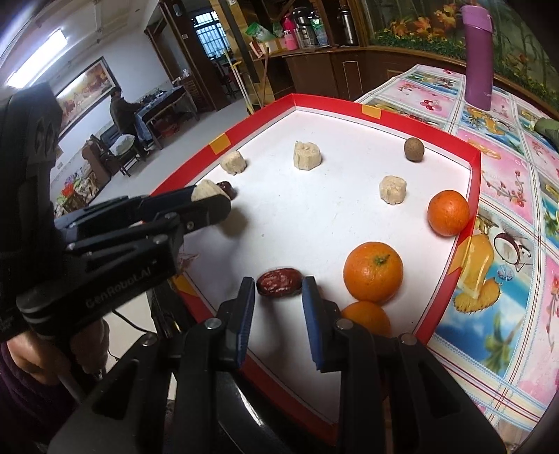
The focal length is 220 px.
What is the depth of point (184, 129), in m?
3.071
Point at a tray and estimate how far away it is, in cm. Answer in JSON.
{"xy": [301, 219], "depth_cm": 16.4}
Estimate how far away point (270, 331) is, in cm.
12.2
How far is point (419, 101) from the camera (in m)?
0.256
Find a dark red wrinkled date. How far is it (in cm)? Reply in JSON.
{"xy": [284, 281], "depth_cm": 12.3}
